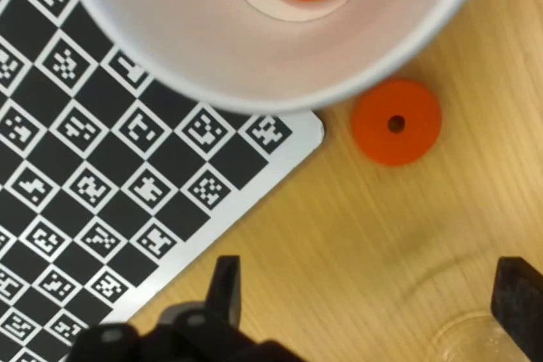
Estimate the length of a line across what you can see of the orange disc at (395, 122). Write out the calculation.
Physical span ≈ 3.7 cm
Endpoints: (358, 149), (435, 95)
Apparent span = √((435 − 358)² + (149 − 95)²) = 94 px
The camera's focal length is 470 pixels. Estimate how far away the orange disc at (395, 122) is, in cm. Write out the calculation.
Depth = focal length × physical span / apparent span = 470 × 3.7 / 94 = 18.5 cm
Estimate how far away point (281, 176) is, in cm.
21.5
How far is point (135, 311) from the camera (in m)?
0.253
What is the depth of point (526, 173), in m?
0.208
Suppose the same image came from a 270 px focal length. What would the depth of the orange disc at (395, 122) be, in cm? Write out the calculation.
Depth = focal length × physical span / apparent span = 270 × 3.7 / 94 = 10.6 cm
